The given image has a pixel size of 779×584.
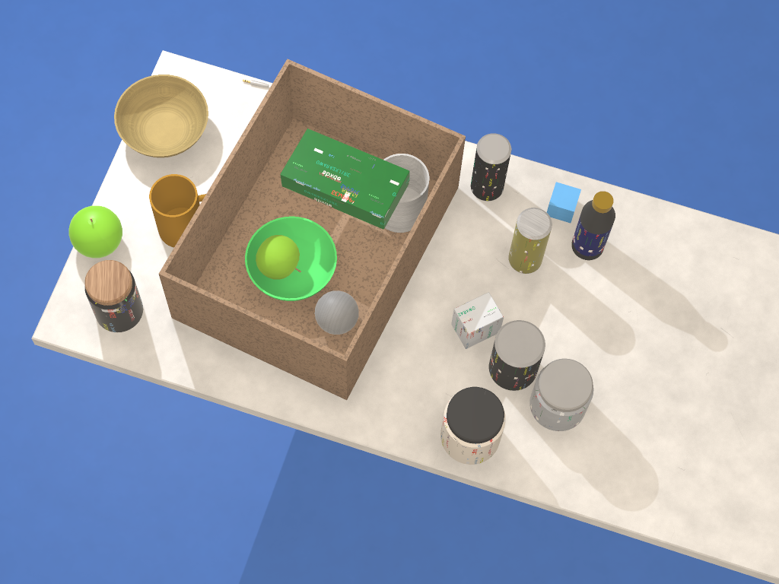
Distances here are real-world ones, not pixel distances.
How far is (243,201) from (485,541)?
96.7cm

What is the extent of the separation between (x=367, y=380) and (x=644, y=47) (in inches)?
58.14

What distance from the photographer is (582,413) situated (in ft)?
7.16

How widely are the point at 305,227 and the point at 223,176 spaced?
7.00 inches

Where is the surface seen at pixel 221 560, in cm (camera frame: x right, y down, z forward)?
(-32.9, 52.5, 293.1)

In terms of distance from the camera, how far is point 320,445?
302.7 cm

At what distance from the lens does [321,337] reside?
2.29m

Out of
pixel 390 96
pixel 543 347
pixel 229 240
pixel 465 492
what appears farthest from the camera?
pixel 390 96

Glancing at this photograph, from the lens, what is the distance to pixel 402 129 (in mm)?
2296

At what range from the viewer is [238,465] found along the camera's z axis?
3.01 m

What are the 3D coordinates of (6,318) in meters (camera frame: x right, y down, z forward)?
(-0.798, 0.055, 3.119)

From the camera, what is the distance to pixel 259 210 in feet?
7.77

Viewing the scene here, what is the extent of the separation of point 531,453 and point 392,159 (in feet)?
1.62

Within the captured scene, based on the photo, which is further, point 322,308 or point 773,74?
point 773,74

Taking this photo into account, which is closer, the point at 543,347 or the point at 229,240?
the point at 543,347

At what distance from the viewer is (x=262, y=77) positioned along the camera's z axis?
132.27 inches

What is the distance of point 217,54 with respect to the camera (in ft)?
11.09
